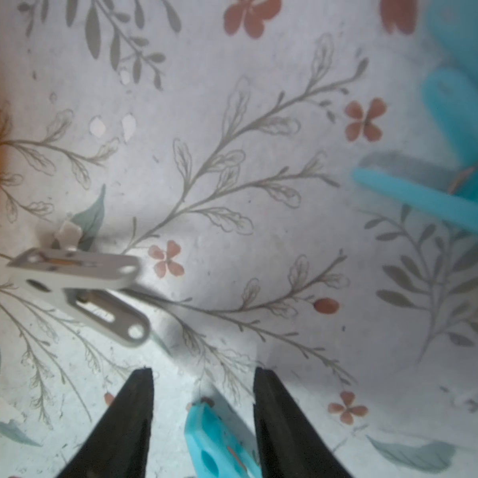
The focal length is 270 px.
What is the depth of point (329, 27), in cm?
7.7
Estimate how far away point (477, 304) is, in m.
0.08
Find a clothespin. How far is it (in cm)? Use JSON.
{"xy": [71, 279], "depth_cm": 9.5}
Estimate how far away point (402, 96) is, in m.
0.08
